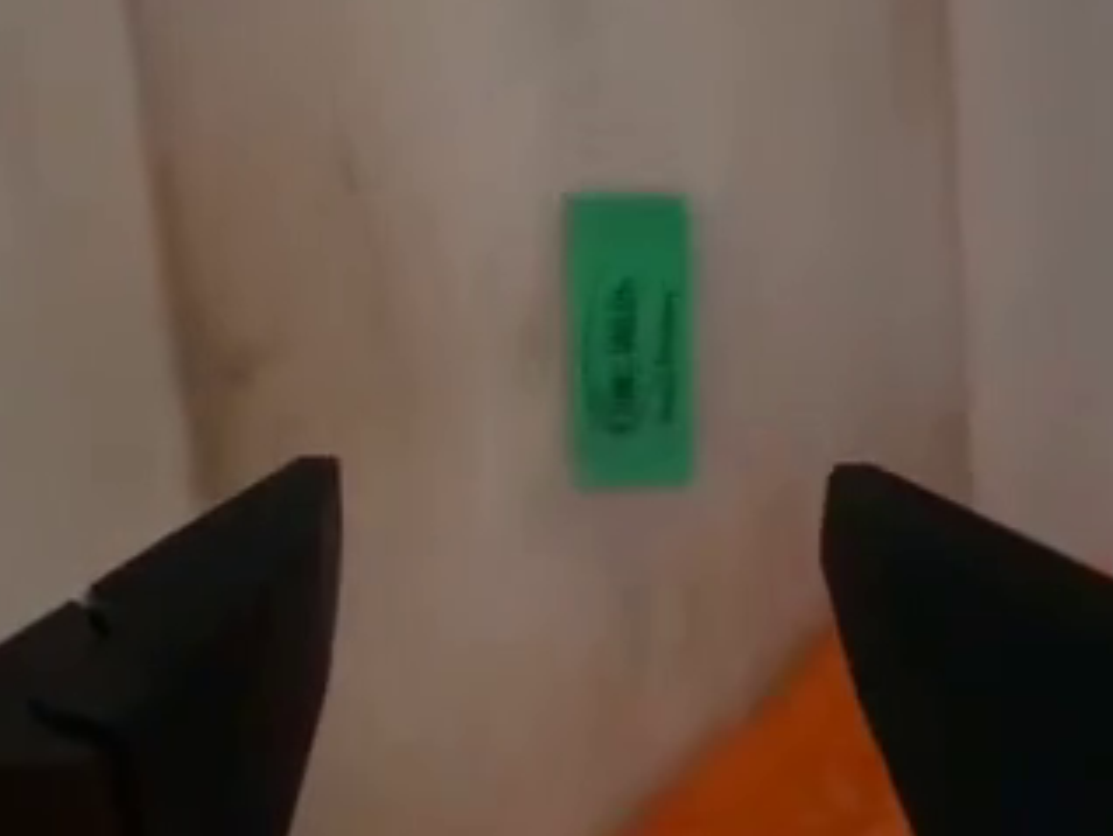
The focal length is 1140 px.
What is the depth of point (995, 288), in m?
0.21
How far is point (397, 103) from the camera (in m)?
0.18
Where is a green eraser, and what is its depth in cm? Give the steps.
Position in the image: (628, 344)
Endpoints: (630, 194), (630, 487)
Apparent span = 487 − 194 = 293 px
Real span ≈ 5.1 cm
Distance = focal length × real span / apparent span = 1140 × 5.1 / 293 = 19.8 cm
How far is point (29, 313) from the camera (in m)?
0.18
